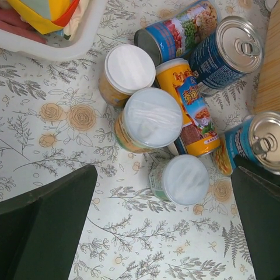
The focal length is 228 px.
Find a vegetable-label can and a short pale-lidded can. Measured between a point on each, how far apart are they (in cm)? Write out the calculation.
Vegetable-label can: pixel (177, 35), depth ≈ 33.1 cm
Short pale-lidded can: pixel (183, 178), depth ≈ 29.7 cm
Offset in the image plane ≈ 20.4 cm
Depth offset = 33.1 - 29.7 = 3.4 cm
Distance = √(offset in the image plane² + depth offset²) = √(20.4² + 3.4²) = 20.7 cm
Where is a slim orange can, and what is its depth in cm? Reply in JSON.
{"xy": [192, 107], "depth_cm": 32.5}
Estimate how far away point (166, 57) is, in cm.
33.0
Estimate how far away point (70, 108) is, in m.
0.321
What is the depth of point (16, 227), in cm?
7.3
